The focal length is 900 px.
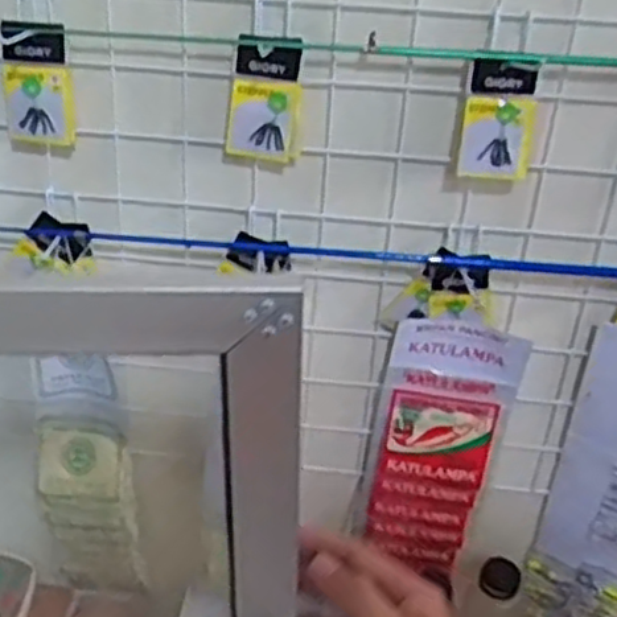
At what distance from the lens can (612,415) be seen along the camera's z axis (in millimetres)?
800

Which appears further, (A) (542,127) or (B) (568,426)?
(B) (568,426)

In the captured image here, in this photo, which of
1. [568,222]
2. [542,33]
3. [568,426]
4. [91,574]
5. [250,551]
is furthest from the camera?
[91,574]

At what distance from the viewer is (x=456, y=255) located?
0.745 metres

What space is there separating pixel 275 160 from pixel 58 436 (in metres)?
0.364

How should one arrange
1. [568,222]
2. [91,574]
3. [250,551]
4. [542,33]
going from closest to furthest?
[250,551], [542,33], [568,222], [91,574]

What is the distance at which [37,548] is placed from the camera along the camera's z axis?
3.266 ft

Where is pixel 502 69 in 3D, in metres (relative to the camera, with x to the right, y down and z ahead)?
(0.139, -0.171, 0.646)

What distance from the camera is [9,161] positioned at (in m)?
0.745

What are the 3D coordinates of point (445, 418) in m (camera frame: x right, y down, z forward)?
(0.125, 0.100, 0.824)

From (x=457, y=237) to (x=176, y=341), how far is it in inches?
17.95

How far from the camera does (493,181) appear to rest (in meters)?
0.701

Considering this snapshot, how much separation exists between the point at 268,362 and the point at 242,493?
0.232 ft

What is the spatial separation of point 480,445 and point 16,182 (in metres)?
0.475

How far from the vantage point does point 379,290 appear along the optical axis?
0.781m

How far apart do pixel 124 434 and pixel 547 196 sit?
1.481 feet

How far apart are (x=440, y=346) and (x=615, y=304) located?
0.488 ft

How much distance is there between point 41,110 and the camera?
692mm

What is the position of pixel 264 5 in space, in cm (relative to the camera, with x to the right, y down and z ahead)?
(-3.2, -22.4, 66.2)

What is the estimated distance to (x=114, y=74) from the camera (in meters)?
0.698

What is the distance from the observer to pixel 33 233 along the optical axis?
2.483ft

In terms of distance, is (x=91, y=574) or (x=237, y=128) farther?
(x=91, y=574)

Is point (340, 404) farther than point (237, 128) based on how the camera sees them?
Yes
